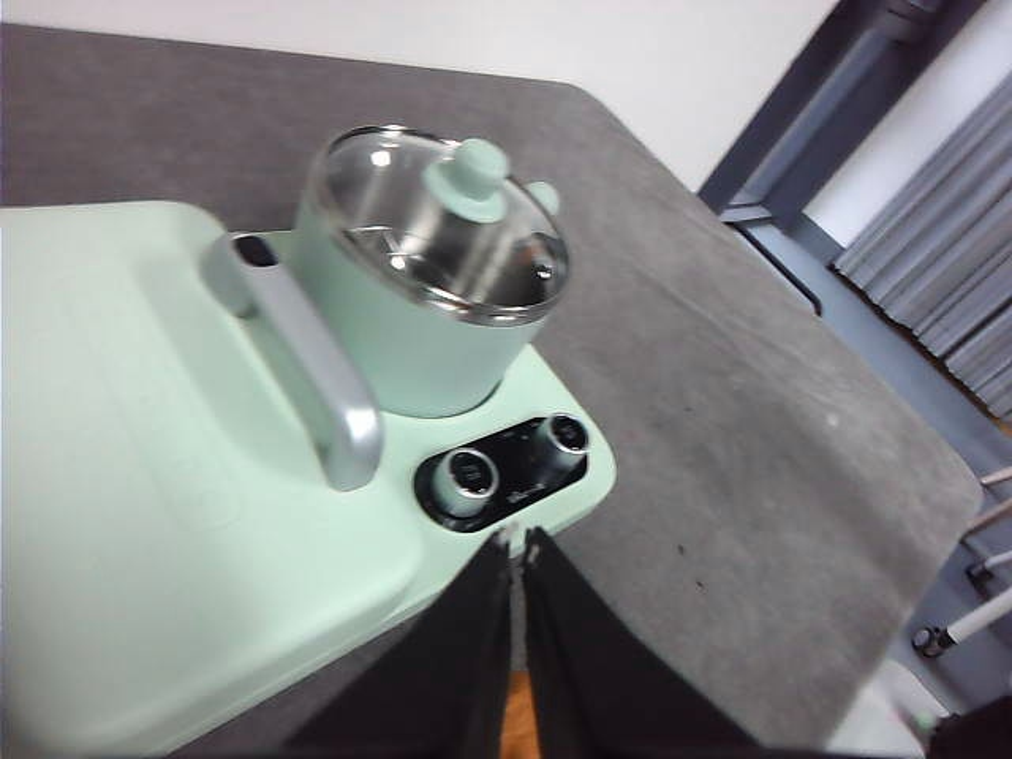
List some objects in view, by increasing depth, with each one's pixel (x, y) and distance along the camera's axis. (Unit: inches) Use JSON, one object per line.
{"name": "mint green electric cooker", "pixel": [234, 462], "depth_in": 12.1}
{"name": "mint green pot", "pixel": [404, 324], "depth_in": 14.3}

